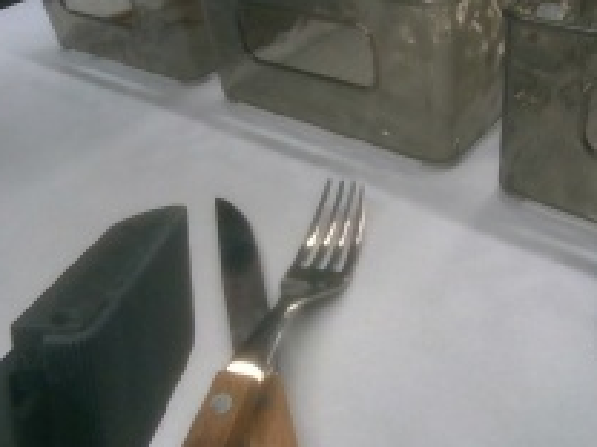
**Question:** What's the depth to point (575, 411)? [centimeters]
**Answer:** approx. 17.7 cm

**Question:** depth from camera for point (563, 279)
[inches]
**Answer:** approx. 8.5 in

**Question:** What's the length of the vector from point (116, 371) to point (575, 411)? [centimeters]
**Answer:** approx. 14.8 cm

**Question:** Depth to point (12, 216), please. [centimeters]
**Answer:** approx. 29.6 cm

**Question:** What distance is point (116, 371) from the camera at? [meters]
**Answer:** approx. 0.075 m

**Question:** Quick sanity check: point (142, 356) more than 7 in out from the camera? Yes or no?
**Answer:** no

